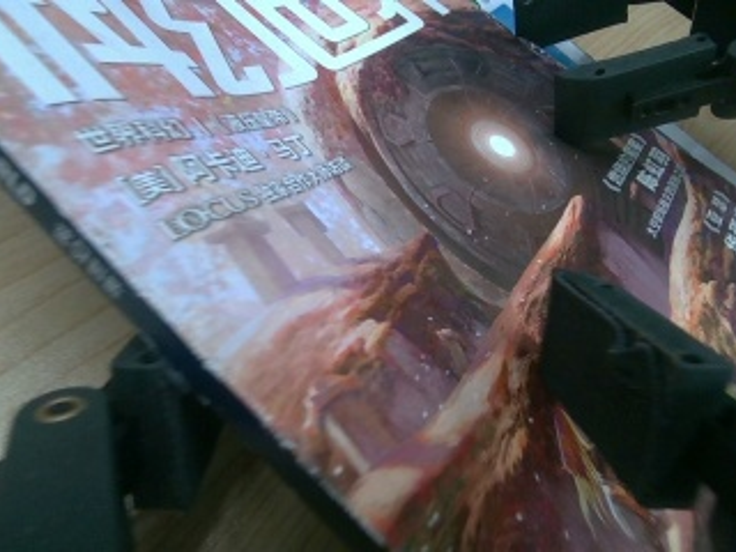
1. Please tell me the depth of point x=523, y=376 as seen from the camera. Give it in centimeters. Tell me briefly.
Around 9.1 cm.
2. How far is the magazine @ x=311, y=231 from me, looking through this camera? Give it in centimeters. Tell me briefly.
Roughly 8.6 cm.
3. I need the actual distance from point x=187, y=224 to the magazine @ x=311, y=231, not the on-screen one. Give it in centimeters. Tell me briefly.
It's about 2.2 cm.
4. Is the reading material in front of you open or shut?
It is shut, with its cover showing.
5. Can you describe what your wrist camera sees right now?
A glossy magazine with Chinese text and reddish rocky artwork fills most of the view, resting on a light wood-grain surface. Black gripper parts show around the edges of the photo. The cover art also has a large dark round structure with a bright light at its centre.
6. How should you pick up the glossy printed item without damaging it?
Grip it gently and avoid creasing the cover.
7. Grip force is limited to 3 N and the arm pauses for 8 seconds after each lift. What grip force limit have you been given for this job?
3 N
